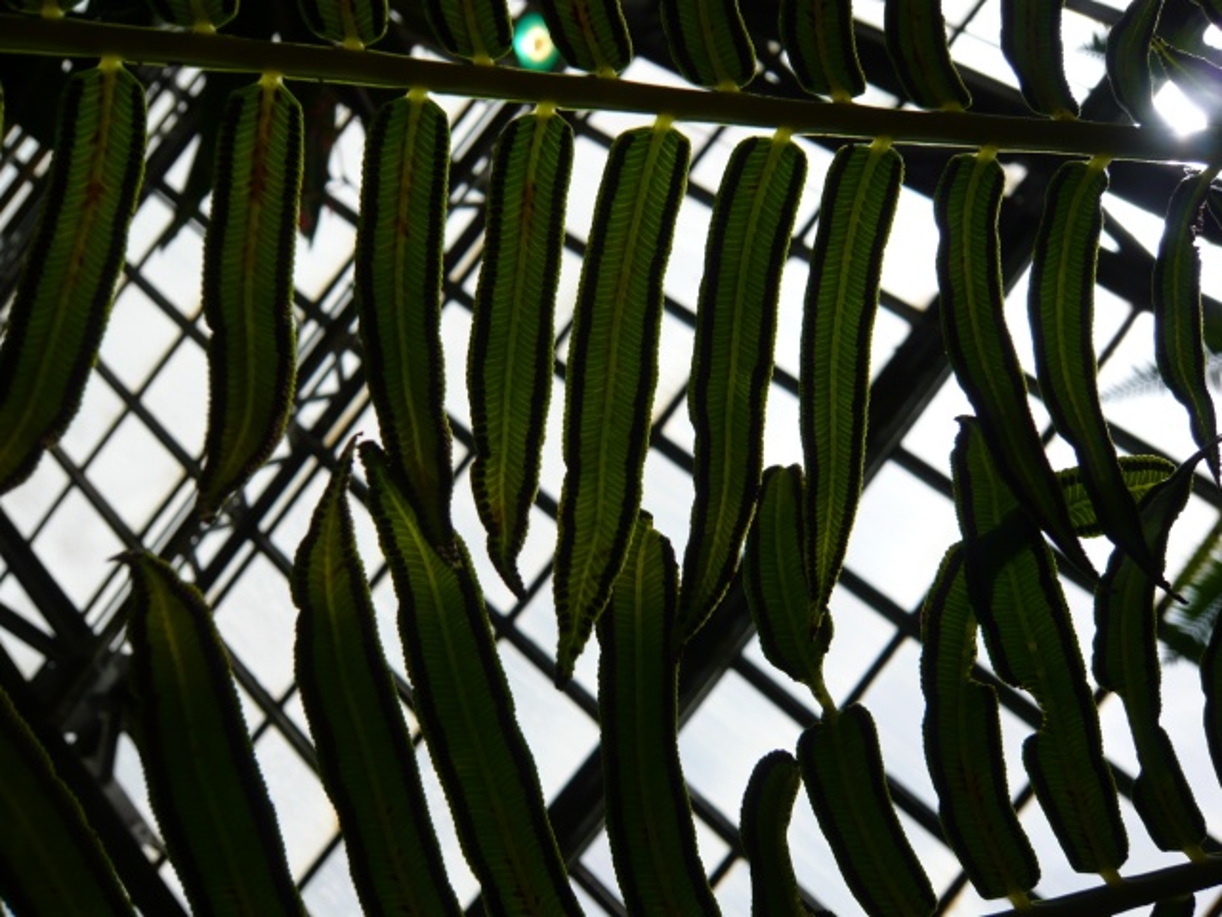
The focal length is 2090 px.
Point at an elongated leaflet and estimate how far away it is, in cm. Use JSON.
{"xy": [613, 373], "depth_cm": 42.4}
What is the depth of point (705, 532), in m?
0.43
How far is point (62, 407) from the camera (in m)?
0.39
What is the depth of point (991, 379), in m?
0.44
